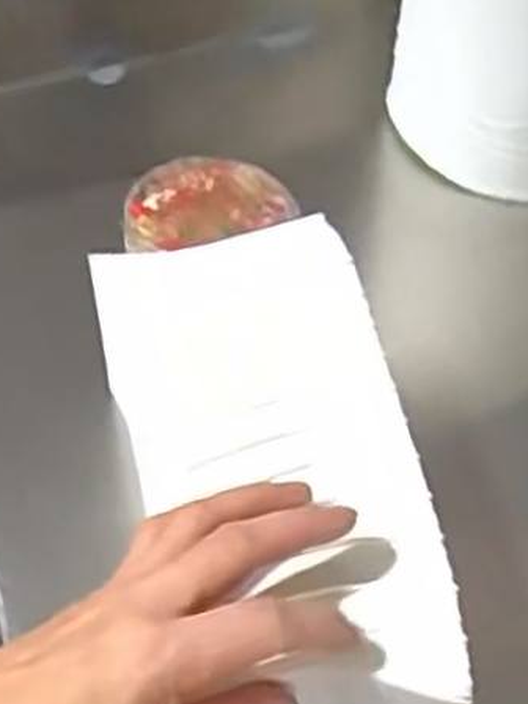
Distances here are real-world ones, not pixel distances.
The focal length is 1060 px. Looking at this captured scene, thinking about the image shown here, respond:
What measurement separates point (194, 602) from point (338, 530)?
63 mm

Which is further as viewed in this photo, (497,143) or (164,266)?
(497,143)

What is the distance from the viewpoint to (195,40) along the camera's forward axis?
2.531ft

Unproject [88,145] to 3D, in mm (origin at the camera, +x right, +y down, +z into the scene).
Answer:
(-127, -148, 801)

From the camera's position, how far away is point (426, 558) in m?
0.411

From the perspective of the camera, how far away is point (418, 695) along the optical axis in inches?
14.87

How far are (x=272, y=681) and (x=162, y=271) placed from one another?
21.4 cm

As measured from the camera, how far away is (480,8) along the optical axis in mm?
626

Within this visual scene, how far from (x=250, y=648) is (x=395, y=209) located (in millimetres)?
465

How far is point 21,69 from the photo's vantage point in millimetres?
753

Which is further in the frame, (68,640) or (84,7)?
(84,7)

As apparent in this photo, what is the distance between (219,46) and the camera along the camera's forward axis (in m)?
0.778

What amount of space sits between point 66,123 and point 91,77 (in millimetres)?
37

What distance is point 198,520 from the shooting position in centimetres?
37.4

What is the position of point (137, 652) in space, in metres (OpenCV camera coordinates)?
(-0.041, 0.096, 0.331)

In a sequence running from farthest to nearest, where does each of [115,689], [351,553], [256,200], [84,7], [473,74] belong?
[84,7] > [473,74] > [256,200] > [351,553] > [115,689]

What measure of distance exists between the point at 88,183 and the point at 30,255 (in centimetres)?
30.2

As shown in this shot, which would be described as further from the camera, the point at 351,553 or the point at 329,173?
the point at 329,173

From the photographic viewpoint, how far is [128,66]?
2.540ft

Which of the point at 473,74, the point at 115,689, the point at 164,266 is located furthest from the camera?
the point at 473,74

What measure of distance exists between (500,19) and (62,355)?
0.730 meters

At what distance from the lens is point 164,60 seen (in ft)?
2.557

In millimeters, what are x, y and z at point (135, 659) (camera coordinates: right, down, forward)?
(-41, 98, 330)
